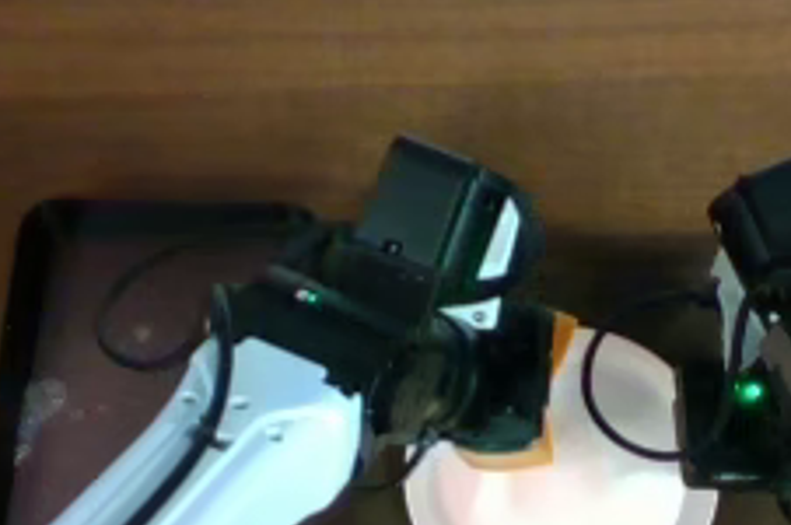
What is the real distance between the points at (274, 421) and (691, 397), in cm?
32.7
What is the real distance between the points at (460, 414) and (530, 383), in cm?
4.3
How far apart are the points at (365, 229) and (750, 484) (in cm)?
28.3
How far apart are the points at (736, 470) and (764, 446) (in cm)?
2.1
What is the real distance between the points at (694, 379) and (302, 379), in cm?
31.2
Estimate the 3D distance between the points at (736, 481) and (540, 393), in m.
0.131
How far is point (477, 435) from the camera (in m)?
0.780
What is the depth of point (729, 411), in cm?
84.1
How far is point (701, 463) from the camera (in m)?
0.829
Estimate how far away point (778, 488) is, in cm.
86.0
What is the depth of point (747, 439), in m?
0.830
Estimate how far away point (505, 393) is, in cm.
77.7
